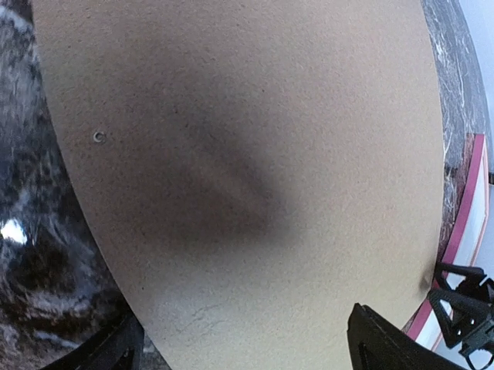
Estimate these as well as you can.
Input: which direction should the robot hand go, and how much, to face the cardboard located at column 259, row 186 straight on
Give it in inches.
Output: 0.2 in right and 1.6 in up.
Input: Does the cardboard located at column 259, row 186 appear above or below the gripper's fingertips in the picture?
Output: Above.
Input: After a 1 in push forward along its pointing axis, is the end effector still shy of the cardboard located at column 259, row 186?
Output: Yes.
